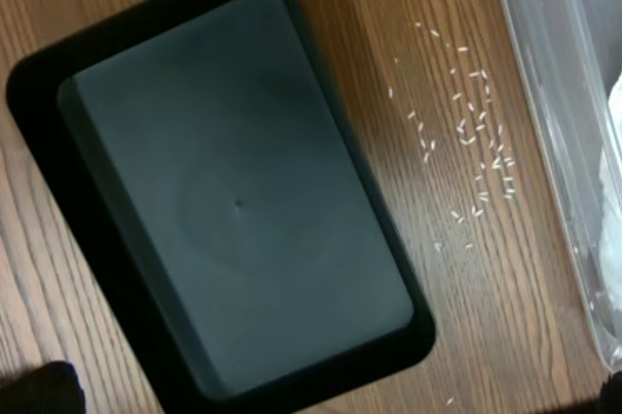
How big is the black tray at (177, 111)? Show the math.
True size ≈ 28.6 cm
Opposite edges: (134, 7), (303, 406)
Apparent size = sqrt((303 - 134)^2 + (406 - 7)^2) = 433 px
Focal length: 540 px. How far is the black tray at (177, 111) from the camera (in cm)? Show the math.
Distance from the camera = focal length * true size / apparent size = 540 * 28.6 / 433 = 35.7 cm
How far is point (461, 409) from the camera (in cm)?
39.5
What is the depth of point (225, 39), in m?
0.355
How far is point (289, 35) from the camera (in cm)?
35.4
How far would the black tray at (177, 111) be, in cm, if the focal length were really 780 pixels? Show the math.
Distance from the camera = focal length * true size / apparent size = 780 * 28.6 / 433 = 51.5 cm
